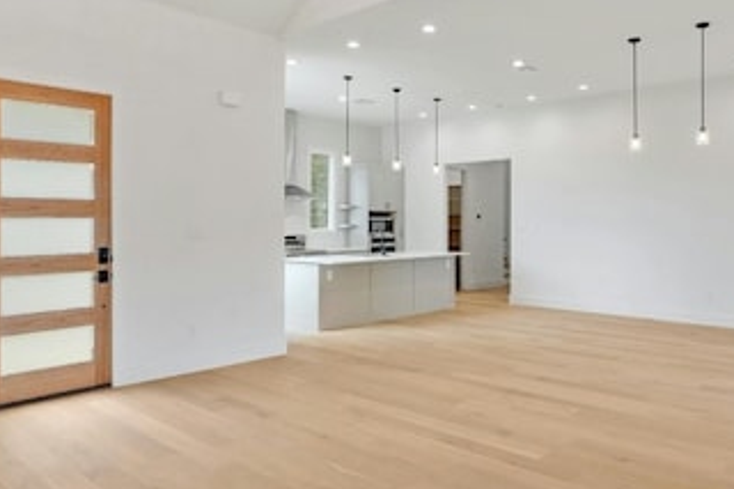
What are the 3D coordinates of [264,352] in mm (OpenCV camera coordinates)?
(-965, 1066, 5904)

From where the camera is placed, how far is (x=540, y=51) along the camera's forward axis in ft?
20.2

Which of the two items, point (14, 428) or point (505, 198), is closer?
point (14, 428)

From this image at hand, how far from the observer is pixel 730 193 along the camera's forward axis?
6.90 metres

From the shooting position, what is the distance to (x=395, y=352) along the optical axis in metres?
5.96

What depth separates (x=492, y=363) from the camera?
534 cm

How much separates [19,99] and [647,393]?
5.25 m

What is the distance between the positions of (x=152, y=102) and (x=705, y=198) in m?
6.65

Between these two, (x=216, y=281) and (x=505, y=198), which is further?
(x=505, y=198)

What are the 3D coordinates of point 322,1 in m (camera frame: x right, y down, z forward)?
(-0.38, -2.29, 5.42)

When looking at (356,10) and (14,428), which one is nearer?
(14,428)

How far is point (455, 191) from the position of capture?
37.2ft

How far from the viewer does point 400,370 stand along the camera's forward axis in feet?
17.1

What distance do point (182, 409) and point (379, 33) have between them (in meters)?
3.90

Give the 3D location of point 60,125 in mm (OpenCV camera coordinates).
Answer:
(-2347, -941, 4788)

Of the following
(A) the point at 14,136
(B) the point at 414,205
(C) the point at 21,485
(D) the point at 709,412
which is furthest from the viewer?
(B) the point at 414,205

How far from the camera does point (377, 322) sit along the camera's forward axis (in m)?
7.80

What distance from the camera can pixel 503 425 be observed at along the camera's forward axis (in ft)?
12.2

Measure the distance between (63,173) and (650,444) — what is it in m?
4.69

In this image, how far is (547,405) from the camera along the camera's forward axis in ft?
13.4

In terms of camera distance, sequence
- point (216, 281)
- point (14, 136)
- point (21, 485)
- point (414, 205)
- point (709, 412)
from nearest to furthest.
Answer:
1. point (21, 485)
2. point (709, 412)
3. point (14, 136)
4. point (216, 281)
5. point (414, 205)

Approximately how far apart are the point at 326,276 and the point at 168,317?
2.33 meters

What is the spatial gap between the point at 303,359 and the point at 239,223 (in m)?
1.47
